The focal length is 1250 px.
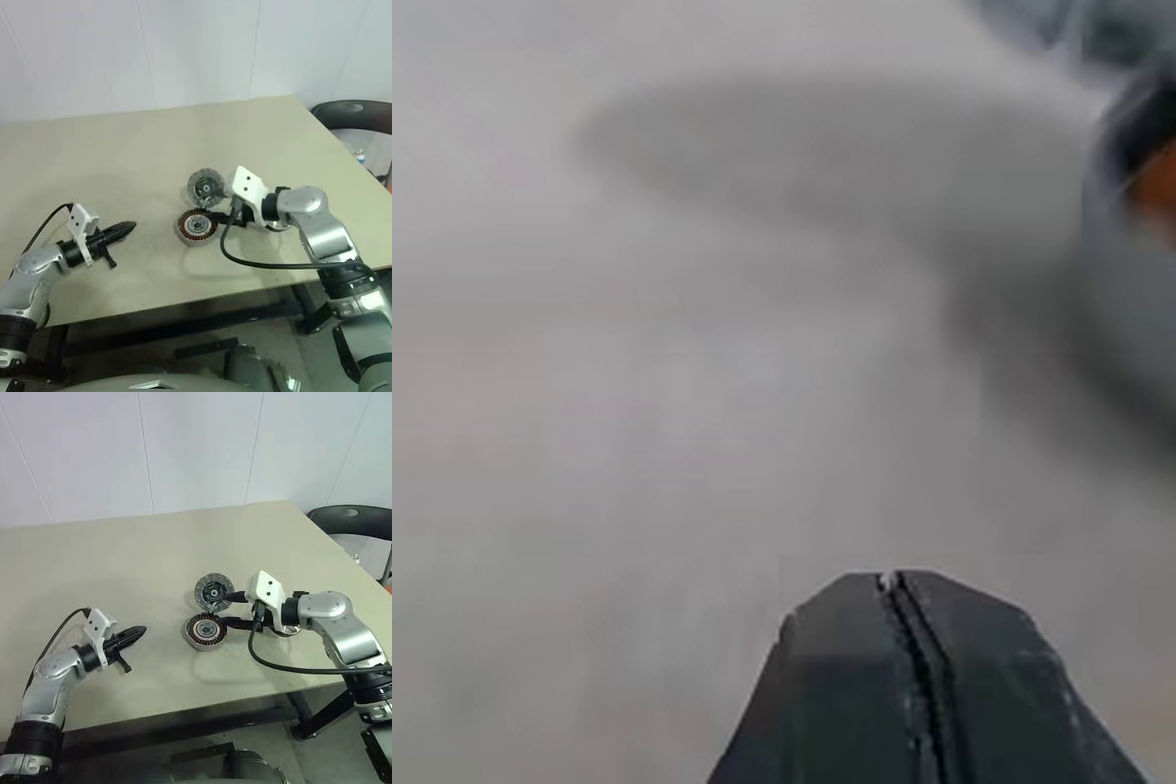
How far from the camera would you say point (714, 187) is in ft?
0.80

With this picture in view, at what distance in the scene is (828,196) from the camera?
0.24 metres

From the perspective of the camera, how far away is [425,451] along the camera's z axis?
0.18 metres

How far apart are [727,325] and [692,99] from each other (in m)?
0.09

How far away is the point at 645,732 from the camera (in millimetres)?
138

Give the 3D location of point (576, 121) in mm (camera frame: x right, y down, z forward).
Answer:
(-44, -56, 263)

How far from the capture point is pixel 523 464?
0.17m

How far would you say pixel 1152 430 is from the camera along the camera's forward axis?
0.19 meters

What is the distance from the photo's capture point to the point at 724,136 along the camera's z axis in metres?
0.26

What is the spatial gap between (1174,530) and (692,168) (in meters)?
0.12

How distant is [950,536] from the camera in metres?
0.17

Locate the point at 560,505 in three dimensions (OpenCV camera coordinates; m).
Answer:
(-0.031, 0.015, 0.168)

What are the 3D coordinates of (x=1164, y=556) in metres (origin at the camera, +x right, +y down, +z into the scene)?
(0.051, 0.022, 0.165)

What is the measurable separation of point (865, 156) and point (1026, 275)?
0.05 m

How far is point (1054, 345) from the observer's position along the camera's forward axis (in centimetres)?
20.6

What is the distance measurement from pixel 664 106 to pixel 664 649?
15.4cm
